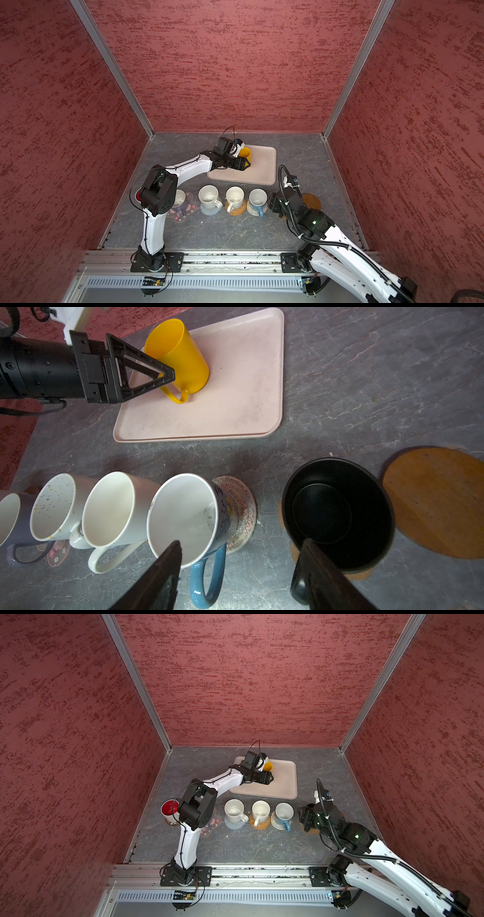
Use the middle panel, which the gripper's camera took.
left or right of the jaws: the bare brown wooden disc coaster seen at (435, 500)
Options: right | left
right
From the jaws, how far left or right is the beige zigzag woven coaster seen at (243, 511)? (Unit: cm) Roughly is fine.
right by 1 centimeter
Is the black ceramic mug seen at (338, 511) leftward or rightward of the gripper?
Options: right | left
right
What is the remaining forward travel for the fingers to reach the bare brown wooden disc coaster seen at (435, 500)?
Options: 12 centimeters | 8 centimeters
8 centimeters
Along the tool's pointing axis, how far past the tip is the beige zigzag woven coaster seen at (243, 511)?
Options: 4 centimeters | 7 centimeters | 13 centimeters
13 centimeters
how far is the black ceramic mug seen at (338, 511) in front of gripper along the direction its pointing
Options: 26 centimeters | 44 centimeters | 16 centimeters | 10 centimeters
10 centimeters
